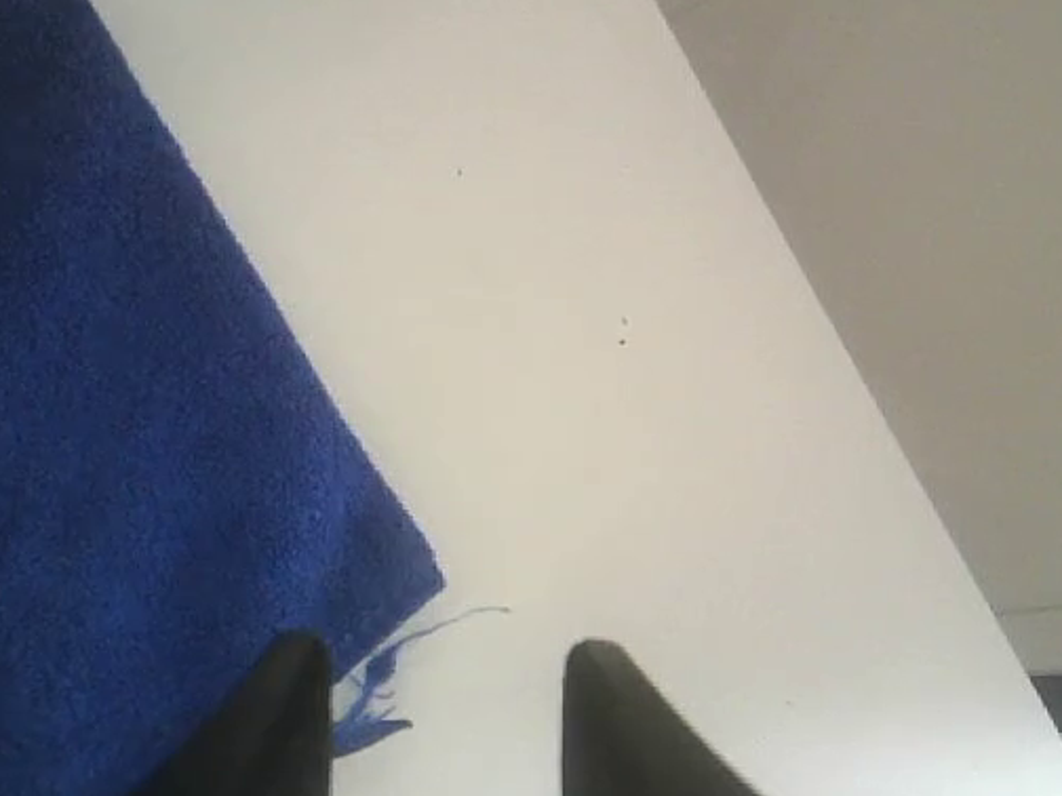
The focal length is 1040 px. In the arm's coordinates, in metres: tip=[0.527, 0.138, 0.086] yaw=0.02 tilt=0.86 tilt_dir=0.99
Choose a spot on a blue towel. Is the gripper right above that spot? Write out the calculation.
Blue towel: at (72, 472)
Going straight down, the gripper lands at: (181, 739)
Gap right in the picture ≈ -0.025 m
Gap up in the picture ≈ 0.044 m
Picture right, in the arm's axes = (cos(yaw), sin(yaw)) = (cos(0.02), sin(0.02)) = (1.000, 0.020)
Picture up, in the arm's axes = (-sin(yaw), cos(yaw)) = (-0.020, 1.000)
Move = gap right × picture right + gap up × picture up = -0.025 × (1.000, 0.020) + 0.044 × (-0.020, 1.000) = (-0.026, 0.043) m
New position = tip + move = (0.527, 0.138) + (-0.026, 0.043) = (0.501, 0.181) m
Distance to move = √((-0.026)² + 0.043²) = 0.050 m
Lined up (within 0.02 m)? 0.050 ≥ 0.02, so no
